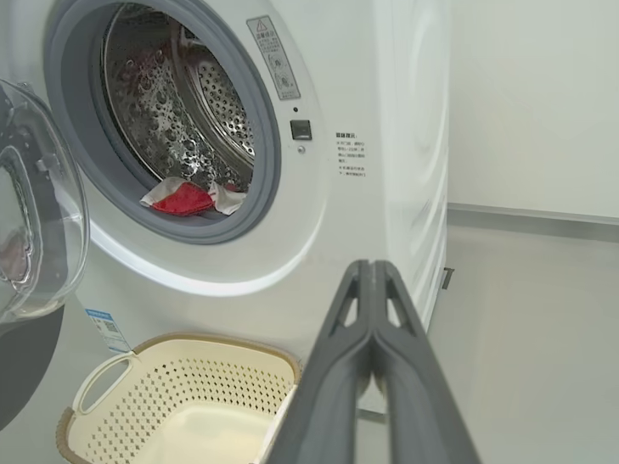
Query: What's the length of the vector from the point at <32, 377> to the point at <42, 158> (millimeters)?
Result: About 244 millimeters.
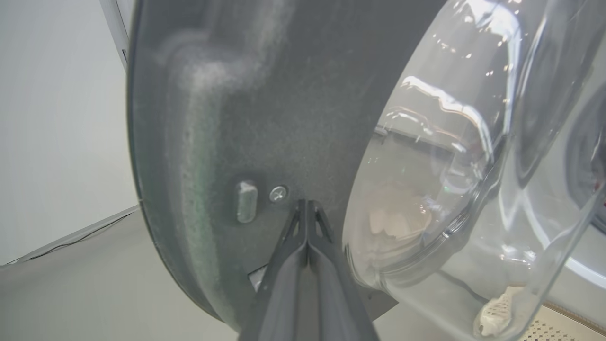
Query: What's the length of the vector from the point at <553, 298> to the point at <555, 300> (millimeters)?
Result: About 6 millimeters.
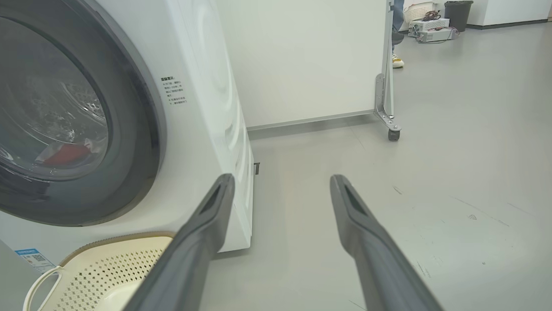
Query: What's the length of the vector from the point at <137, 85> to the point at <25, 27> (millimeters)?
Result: About 177 millimeters.
